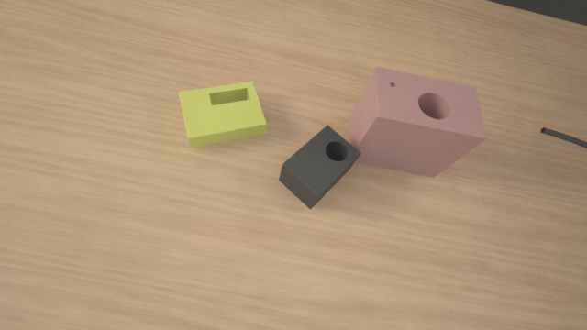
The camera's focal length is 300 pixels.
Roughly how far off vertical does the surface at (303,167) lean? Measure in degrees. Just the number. 90
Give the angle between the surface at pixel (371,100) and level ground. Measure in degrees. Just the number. 90
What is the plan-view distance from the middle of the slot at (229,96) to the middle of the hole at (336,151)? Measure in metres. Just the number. 0.119
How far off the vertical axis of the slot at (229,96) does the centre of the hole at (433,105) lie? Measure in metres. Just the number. 0.178
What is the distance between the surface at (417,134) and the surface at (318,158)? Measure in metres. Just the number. 0.085
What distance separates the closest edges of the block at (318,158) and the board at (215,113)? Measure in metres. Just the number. 0.045
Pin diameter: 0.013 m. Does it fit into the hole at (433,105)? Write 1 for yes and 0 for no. 1
